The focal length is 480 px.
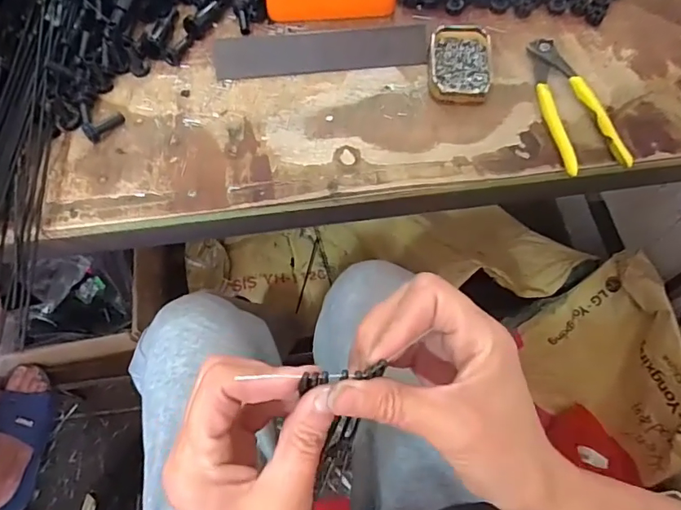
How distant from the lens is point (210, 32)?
52.5 centimetres

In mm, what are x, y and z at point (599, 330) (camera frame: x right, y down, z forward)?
(483, 141, 907)

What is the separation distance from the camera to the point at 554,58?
48.3 cm

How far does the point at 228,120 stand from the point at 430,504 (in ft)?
1.317

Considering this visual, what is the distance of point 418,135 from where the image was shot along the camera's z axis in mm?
468

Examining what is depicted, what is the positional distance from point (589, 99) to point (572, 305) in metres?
0.556

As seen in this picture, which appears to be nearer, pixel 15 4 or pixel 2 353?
pixel 15 4

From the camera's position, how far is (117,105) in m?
0.483

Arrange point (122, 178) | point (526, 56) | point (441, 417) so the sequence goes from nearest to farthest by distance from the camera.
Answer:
point (441, 417) → point (122, 178) → point (526, 56)

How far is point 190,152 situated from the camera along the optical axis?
0.459m

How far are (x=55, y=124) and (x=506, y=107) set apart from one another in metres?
0.437

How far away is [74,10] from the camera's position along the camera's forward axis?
1.609 ft

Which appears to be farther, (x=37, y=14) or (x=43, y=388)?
(x=43, y=388)

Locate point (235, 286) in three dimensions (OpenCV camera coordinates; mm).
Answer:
(-250, 74, 1145)

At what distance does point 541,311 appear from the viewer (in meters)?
0.936

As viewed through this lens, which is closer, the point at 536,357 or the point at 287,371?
the point at 287,371

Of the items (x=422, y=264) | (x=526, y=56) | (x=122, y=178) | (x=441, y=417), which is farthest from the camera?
(x=422, y=264)

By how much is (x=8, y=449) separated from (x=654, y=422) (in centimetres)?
109.6

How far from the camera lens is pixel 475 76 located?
485 millimetres

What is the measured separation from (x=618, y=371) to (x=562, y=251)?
244 mm

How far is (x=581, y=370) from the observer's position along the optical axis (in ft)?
3.093

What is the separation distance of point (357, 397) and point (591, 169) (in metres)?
0.358

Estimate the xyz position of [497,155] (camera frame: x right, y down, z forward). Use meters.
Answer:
(0.146, -0.093, 0.452)
